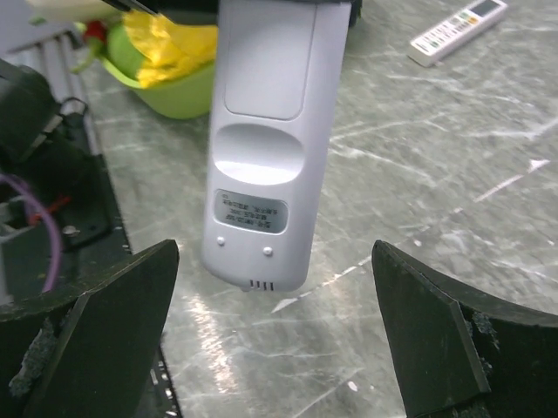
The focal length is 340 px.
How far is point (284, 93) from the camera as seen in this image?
0.360 feet

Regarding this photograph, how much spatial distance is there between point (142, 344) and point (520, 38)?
0.561 meters

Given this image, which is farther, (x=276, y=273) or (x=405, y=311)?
(x=276, y=273)

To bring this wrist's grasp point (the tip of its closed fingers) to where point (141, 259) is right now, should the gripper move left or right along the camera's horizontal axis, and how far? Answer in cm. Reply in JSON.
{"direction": "left", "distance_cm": 4.4}

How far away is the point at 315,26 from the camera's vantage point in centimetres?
10.3

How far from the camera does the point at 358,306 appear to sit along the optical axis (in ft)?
1.004

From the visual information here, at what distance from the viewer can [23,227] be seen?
373 millimetres

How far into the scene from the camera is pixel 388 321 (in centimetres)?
12.4

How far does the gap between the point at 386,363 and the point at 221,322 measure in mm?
146

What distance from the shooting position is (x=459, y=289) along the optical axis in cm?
9.1

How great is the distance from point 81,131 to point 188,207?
0.635ft

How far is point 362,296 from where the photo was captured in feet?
1.017

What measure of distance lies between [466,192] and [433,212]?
0.042 metres

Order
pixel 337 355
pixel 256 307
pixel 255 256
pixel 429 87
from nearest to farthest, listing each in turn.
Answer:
1. pixel 255 256
2. pixel 337 355
3. pixel 256 307
4. pixel 429 87

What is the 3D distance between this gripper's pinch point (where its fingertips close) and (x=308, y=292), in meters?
0.180

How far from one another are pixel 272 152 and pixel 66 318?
2.93 inches

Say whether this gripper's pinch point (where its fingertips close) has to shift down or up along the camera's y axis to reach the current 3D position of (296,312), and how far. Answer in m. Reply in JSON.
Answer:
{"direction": "down", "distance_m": 0.076}

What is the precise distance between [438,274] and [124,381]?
100mm

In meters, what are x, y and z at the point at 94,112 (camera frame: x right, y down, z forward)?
(-0.259, -0.128, 0.461)

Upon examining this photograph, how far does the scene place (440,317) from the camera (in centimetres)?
8.2

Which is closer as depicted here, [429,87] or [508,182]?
[508,182]

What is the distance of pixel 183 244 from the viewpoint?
353 mm

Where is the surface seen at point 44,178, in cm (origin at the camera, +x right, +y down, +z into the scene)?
(-25.3, -3.1, 35.7)

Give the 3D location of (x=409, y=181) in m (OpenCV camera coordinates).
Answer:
(0.131, -0.027, 0.362)

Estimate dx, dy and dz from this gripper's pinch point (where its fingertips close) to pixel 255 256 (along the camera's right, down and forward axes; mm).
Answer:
(-5, 0, -24)

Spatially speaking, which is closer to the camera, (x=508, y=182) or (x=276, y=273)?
(x=276, y=273)

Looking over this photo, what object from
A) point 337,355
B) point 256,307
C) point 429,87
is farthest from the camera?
point 429,87
